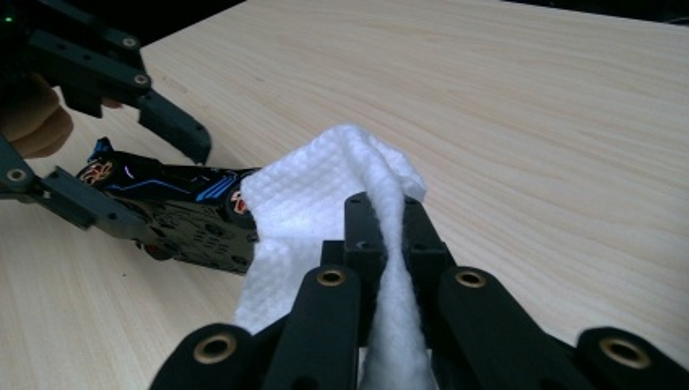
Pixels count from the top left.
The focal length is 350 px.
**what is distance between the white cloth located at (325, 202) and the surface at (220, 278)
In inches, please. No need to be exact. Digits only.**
4

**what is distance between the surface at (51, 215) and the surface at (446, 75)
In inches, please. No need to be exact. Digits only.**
13

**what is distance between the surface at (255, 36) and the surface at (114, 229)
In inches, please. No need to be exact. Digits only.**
14

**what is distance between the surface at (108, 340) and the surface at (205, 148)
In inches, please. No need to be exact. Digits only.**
4

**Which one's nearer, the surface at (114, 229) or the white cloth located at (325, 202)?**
white cloth located at (325, 202)

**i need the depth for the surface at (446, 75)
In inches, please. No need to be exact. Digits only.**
12

